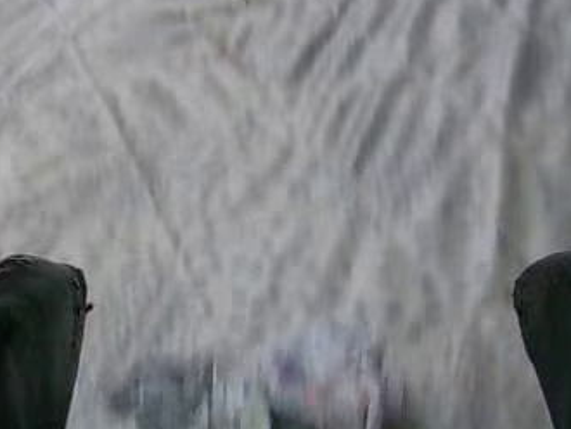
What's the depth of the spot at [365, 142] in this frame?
0.416m
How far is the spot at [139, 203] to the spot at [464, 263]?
0.182m
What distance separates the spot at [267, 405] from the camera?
0.241m
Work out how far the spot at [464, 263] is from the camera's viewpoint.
0.334m
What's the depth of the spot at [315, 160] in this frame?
0.408m
